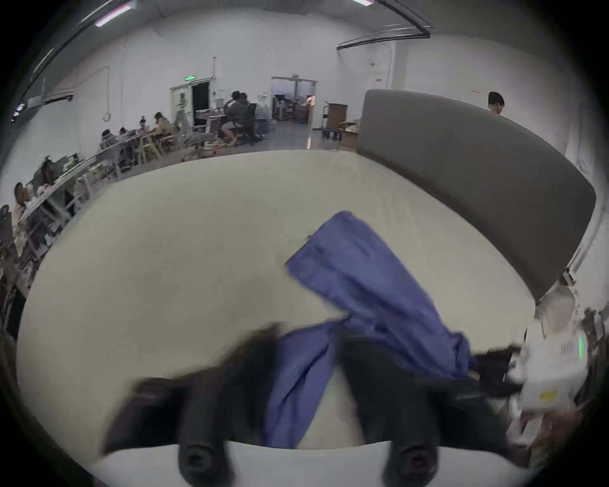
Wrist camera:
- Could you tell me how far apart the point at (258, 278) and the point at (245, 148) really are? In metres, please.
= 3.882
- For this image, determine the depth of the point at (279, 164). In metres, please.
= 0.841
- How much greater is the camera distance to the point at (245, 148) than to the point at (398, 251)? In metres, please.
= 2.958
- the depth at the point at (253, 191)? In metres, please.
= 0.591
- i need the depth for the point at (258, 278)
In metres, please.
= 0.320
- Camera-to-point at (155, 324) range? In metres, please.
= 0.217
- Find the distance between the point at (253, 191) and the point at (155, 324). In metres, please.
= 0.498
